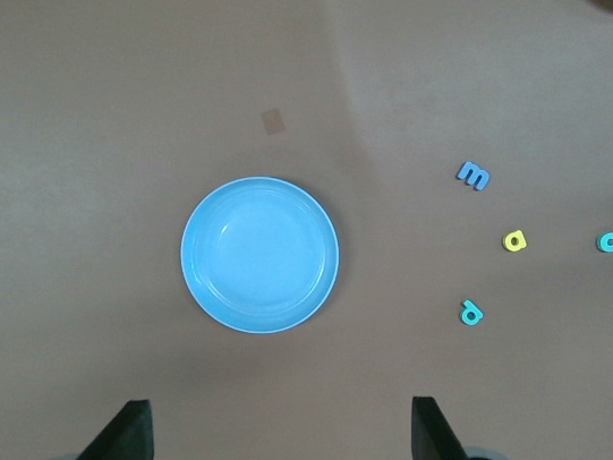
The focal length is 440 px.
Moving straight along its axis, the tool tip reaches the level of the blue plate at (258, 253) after 0.408 m.
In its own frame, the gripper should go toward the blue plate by 0.059 m left and 0.010 m up.
